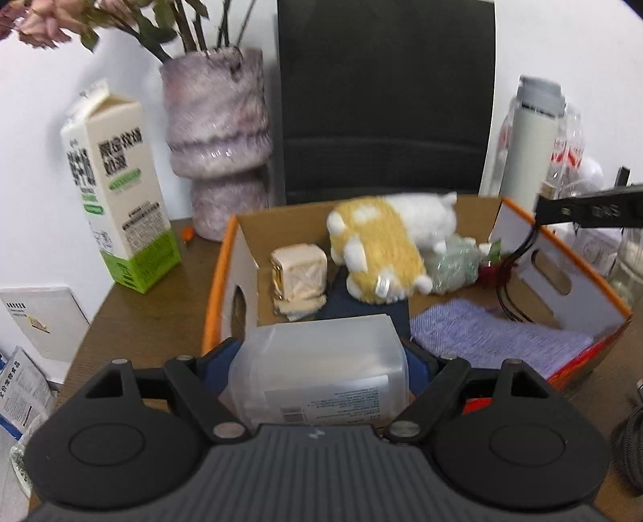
Pixel <240, 229> — depth?
[A] 28.8 cm
[B] 106.9 cm
[C] 205.9 cm
[D] 55.5 cm
=> A
Pixel <268, 45> — depth?
[A] 22.1 cm
[B] 31.3 cm
=> B
Pixel <492, 45> — depth?
[A] 22.9 cm
[B] 10.6 cm
[C] 4.9 cm
[D] 2.3 cm
=> A
